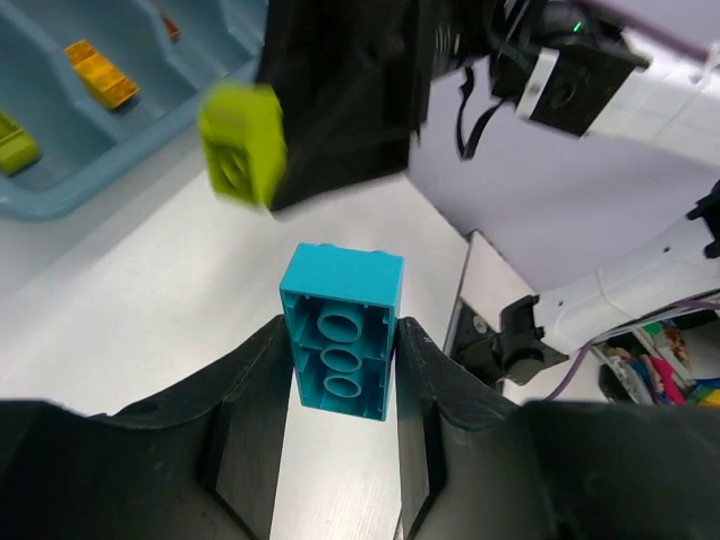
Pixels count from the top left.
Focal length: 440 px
In camera coordinates, the spot at pixel (306, 241) has a depth of 0.532 m.
From where the picture was taken, the spot at pixel (223, 213) is about 0.469 m away.
The depth at the spot at pixel (52, 126) is 0.369 m.
From the viewpoint of this photo, the spot at pixel (480, 212) is 0.807 m away.
As the crow flies, the spot at pixel (619, 86) to the spot at pixel (243, 97) is 0.223 m.
The camera sees the spot at pixel (362, 234) at a depth of 0.607 m.
Measured from the camera, the spot at pixel (243, 97) is 0.181 m away.
The spot at pixel (619, 86) appears at a camera distance of 0.265 m.
